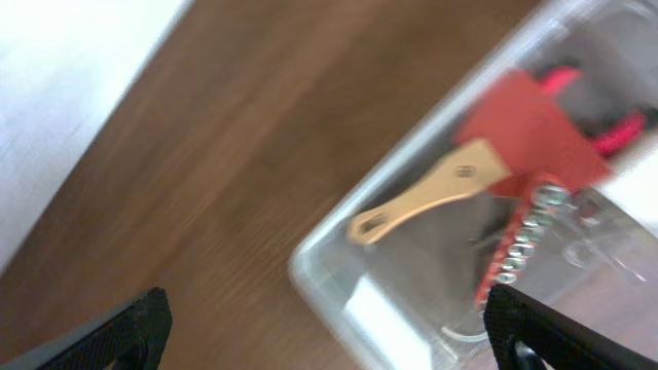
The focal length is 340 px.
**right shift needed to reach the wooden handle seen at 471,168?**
Yep

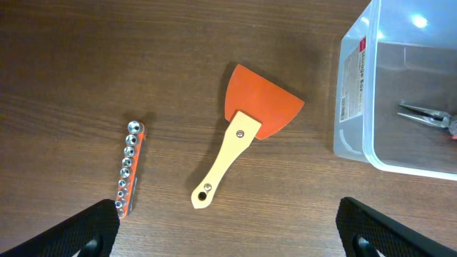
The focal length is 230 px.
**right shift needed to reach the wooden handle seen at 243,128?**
Yep

